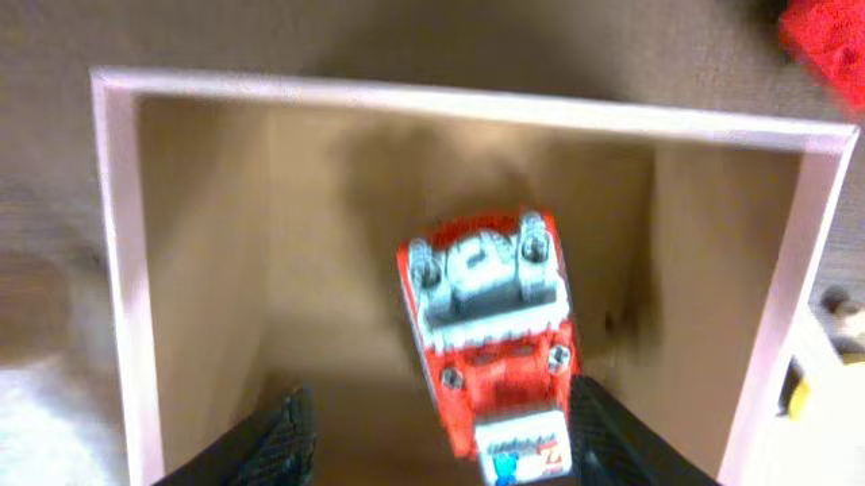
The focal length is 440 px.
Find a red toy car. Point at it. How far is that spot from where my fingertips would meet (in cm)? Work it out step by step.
Where the fingertips would meet: pixel (427, 402), depth ≈ 9.5 cm
Red toy car: pixel (481, 272), depth ≈ 15.9 cm
Ahead = object depth − fingertip depth = 15.9 − 9.5 = 6.4 cm
Right of the fingertips ≈ 1.9 cm
Down from the fingertips ≈ -2.4 cm
Straight-line distance = √(ahead² + right² + down²) = √(6.4² + 1.9² + (-2.4)²) = 7.1 cm
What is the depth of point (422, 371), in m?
0.23
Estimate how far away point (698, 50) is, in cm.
19.4
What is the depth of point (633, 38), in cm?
19.4
